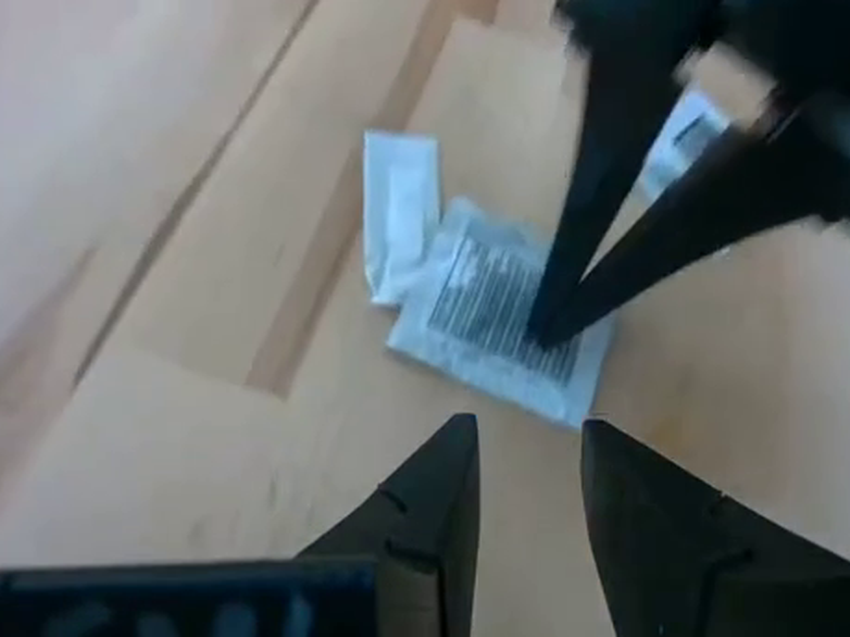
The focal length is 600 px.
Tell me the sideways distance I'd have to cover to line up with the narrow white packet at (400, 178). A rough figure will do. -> left: 0.03 m
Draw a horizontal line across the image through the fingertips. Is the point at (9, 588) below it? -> yes
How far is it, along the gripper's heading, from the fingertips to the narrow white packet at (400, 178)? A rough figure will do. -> approximately 0.09 m
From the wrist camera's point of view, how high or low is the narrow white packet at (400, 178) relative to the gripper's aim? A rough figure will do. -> up: 0.04 m
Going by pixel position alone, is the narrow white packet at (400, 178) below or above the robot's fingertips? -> above
